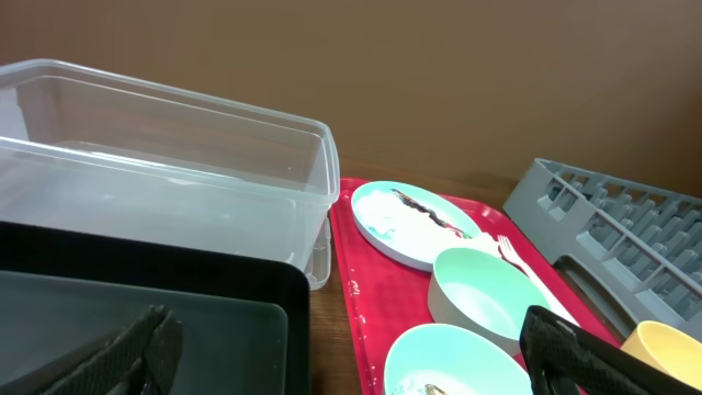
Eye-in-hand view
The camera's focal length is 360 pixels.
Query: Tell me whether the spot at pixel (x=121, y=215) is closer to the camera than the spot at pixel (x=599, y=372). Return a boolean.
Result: False
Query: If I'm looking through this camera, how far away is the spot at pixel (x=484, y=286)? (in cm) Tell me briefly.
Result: It's about 39.3 cm away.
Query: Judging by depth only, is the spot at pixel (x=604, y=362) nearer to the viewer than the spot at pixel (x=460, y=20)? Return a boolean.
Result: True
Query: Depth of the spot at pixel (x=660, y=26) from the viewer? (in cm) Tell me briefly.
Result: Depth: 58.6 cm.
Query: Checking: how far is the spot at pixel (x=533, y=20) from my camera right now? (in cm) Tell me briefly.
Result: The camera is 55.4 cm from the spot at pixel (x=533, y=20).
